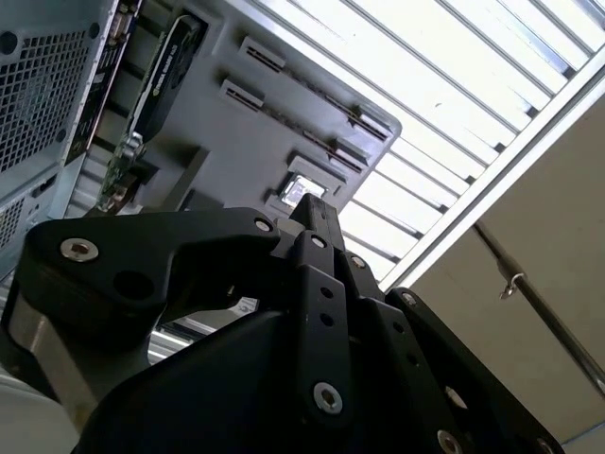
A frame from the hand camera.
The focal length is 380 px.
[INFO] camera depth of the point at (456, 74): 324 mm
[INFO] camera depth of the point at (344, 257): 124 mm
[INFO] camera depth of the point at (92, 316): 64 mm
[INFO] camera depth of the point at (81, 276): 65 mm
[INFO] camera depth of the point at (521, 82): 328 mm
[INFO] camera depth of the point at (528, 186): 1279 mm
